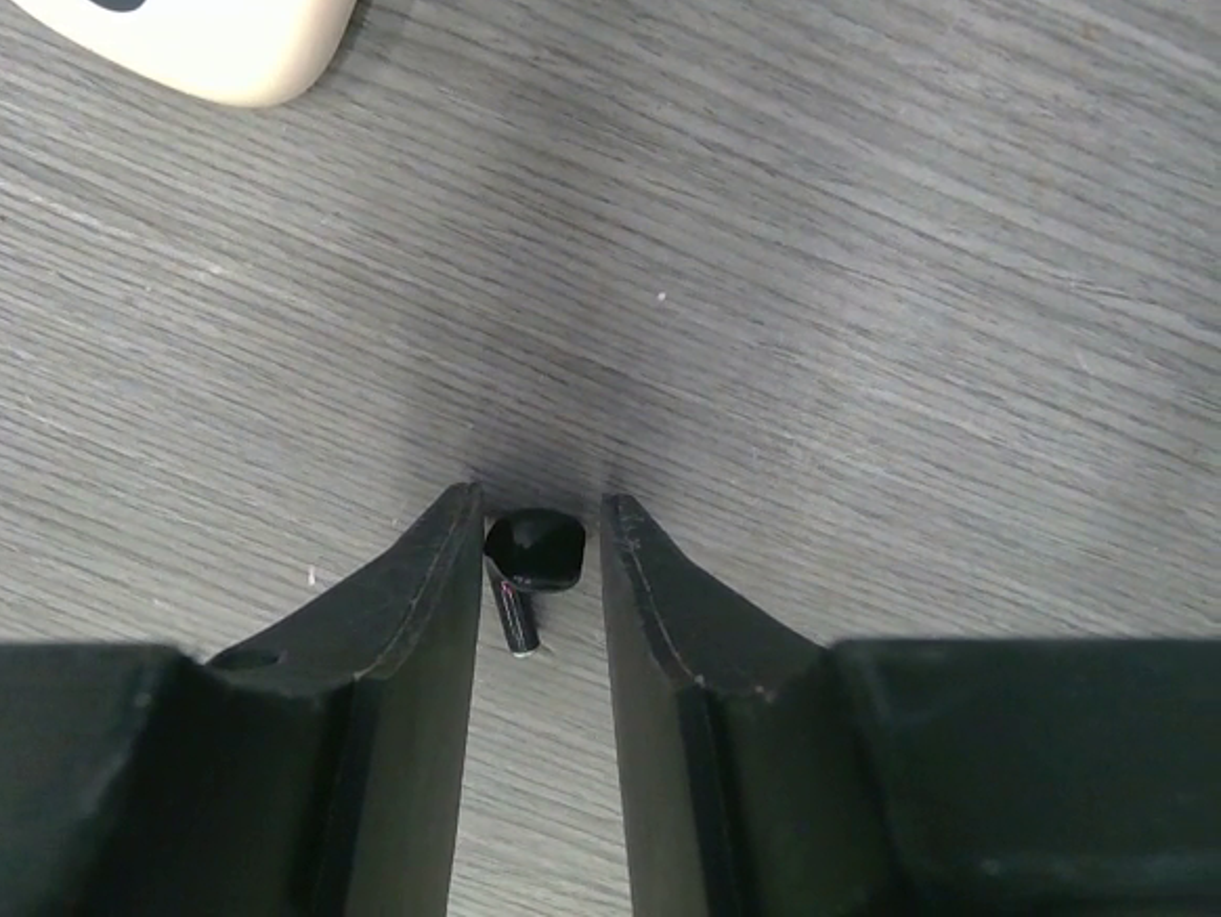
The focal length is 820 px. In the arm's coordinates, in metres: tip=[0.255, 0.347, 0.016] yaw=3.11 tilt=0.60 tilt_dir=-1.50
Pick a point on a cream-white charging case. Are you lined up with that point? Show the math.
Cream-white charging case: at (225, 5)
Where the gripper would land if it went straight down: (537, 511)
Gap right in the picture ~ -0.040 m
Gap up in the picture ~ 0.081 m
Picture right, in the arm's axes = (cos(yaw), sin(yaw)) = (cos(3.11), sin(3.11)) = (-1.000, 0.032)
Picture up, in the arm's axes = (-sin(yaw), cos(yaw)) = (-0.032, -1.000)
Move = gap right * picture right + gap up * picture up = -0.040 * (-1.000, 0.032) + 0.081 * (-0.032, -1.000) = (0.037, -0.082) m
Target = tip + move = (0.255, 0.347) + (0.037, -0.082) = (0.292, 0.265) m
Length of the move = sqrt(0.037**2 + (-0.082)**2) = 0.090 m
Lined up (within 0.02 m)? 0.090 >= 0.02, so no
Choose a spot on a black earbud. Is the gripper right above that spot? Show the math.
Black earbud: at (533, 544)
Where the gripper would land if it went straight down: (537, 511)
Gap right in the picture ~ -0.001 m
Gap up in the picture ~ -0.005 m
Picture right, in the arm's axes = (cos(yaw), sin(yaw)) = (cos(3.11), sin(3.11)) = (-1.000, 0.032)
Picture up, in the arm's axes = (-sin(yaw), cos(yaw)) = (-0.032, -1.000)
Move = gap right * picture right + gap up * picture up = -0.001 * (-1.000, 0.032) + (-0.005) * (-0.032, -1.000) = (0.001, 0.005) m
Target = tip + move = (0.255, 0.347) + (0.001, 0.005) = (0.256, 0.352) m
Length of the move = sqrt(0.001**2 + 0.005**2) = 0.005 m
Lined up (within 0.02 m)? 0.005 < 0.02, so yes
